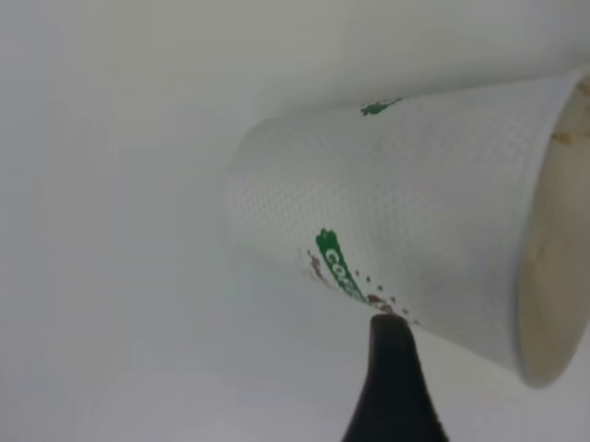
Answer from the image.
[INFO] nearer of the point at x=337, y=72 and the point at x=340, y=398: The point at x=337, y=72.
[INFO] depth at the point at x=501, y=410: 25.2 centimetres.
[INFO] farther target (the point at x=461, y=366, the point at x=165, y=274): The point at x=165, y=274.
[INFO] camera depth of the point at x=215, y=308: 33.1 centimetres.
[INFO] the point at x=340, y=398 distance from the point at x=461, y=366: 7.0 centimetres.
